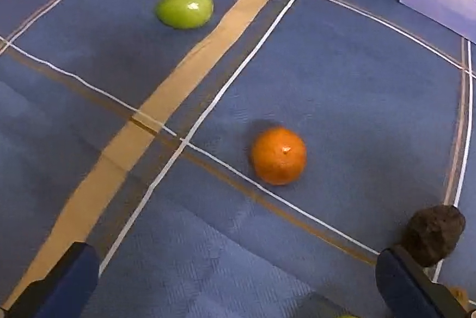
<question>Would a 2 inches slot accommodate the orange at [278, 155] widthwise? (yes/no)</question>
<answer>Yes</answer>
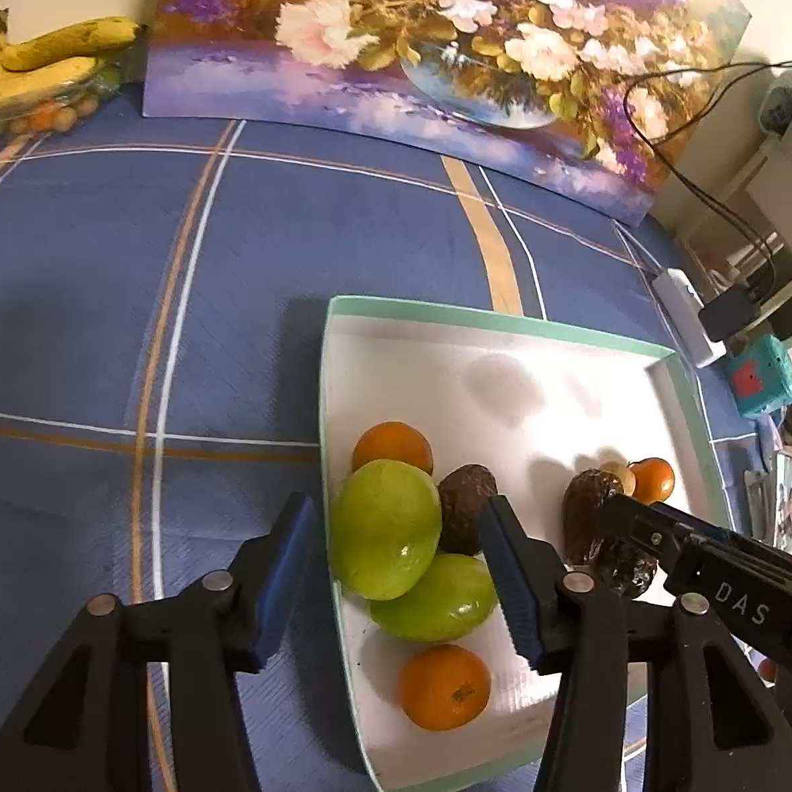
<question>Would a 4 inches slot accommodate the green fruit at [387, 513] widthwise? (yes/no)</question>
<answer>Yes</answer>
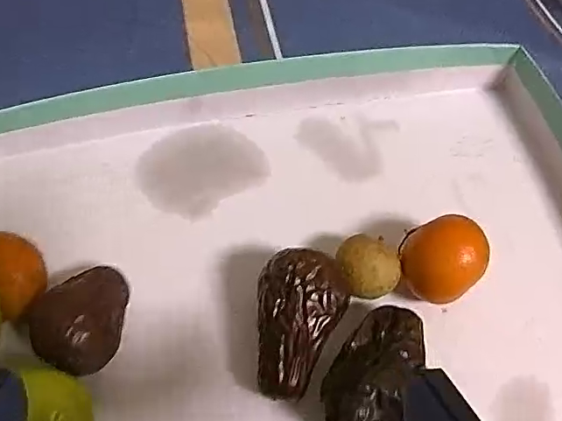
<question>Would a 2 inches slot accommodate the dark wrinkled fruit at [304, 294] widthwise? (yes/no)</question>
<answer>Yes</answer>
